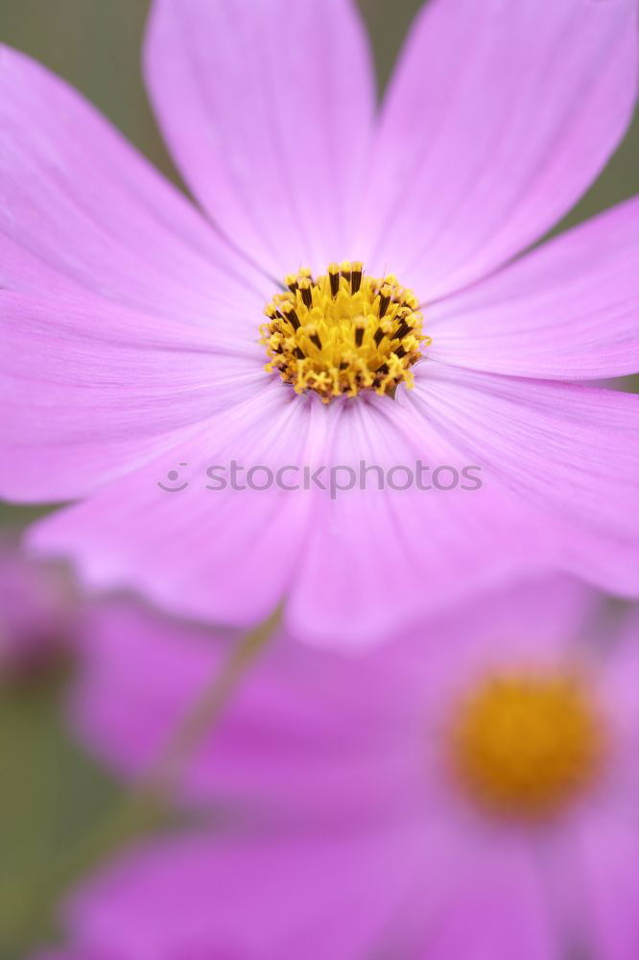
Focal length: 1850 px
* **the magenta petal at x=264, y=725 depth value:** 7.5 inches.
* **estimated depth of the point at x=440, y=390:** 6.0 inches.
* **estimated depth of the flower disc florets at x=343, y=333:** 6.1 inches.
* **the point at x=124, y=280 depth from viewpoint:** 6.0 inches.
